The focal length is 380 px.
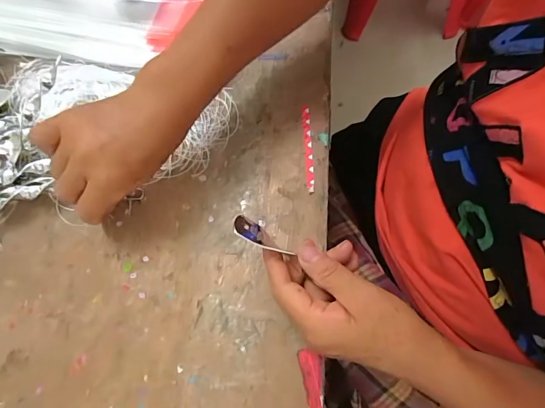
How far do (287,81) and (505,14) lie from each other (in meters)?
0.19

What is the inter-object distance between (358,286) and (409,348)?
49 millimetres

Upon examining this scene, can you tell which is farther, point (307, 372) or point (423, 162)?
point (423, 162)

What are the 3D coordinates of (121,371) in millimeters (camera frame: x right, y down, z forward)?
(-123, 137, 303)

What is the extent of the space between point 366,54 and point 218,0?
49.85 inches

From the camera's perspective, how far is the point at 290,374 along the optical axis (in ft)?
0.97

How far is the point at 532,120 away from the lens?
25.6 centimetres

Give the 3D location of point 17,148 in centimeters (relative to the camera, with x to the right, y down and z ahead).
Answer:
(-23.5, -5.1, 34.1)

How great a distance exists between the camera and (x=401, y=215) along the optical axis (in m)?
0.37

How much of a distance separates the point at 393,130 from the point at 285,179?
0.18 metres

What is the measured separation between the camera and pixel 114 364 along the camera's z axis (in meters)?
0.30

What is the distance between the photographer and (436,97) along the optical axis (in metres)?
0.39

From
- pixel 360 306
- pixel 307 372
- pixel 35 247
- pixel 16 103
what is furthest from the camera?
pixel 16 103

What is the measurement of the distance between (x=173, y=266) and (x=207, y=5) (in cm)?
21.3

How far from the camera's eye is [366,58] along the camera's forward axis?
4.677 ft

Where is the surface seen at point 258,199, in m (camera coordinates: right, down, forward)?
(-0.013, -0.004, 0.343)

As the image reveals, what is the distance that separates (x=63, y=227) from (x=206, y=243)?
0.14m

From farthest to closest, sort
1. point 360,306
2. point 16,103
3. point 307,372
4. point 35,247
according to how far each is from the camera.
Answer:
point 16,103
point 35,247
point 307,372
point 360,306

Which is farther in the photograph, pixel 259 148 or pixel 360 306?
pixel 259 148

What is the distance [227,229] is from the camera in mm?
334

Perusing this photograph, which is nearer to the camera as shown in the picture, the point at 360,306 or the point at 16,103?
the point at 360,306

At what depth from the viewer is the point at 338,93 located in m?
1.50

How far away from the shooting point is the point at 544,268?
25.0 centimetres
